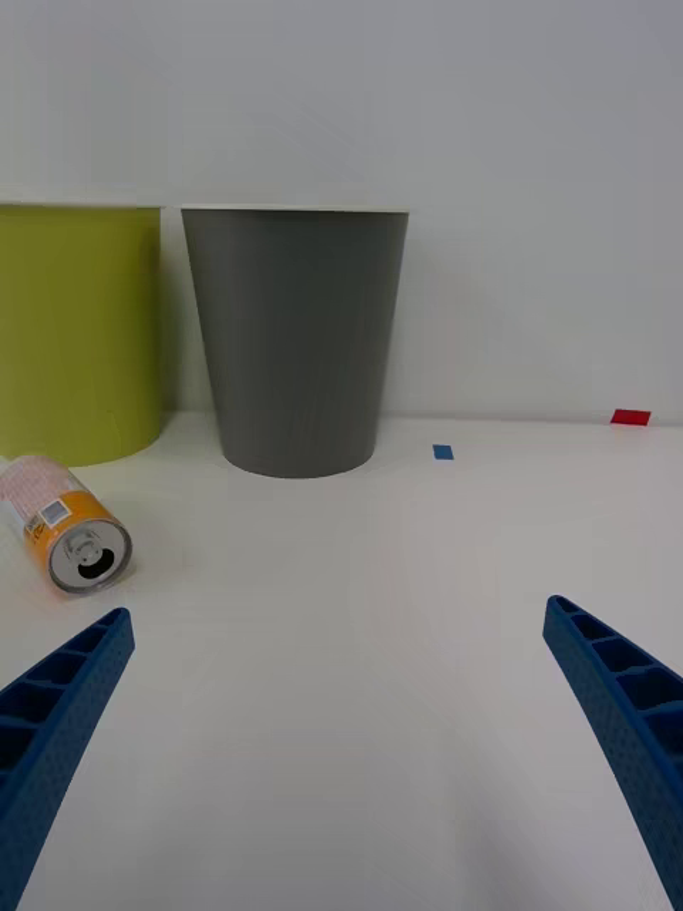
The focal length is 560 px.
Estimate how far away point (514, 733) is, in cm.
26.3
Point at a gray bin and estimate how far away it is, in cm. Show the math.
Pixel: (298, 342)
Edge pixels: (290, 477), (294, 209)
Size in the image = √((294 − 290)² + (477 − 209)²) = 268 px
True size ≈ 22.5 cm
Distance = focal length × true size / size in the image = 560 × 22.5 / 268 = 47.0 cm
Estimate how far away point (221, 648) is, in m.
0.311
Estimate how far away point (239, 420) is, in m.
0.502
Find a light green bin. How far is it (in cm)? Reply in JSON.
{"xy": [80, 336], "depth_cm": 47.4}
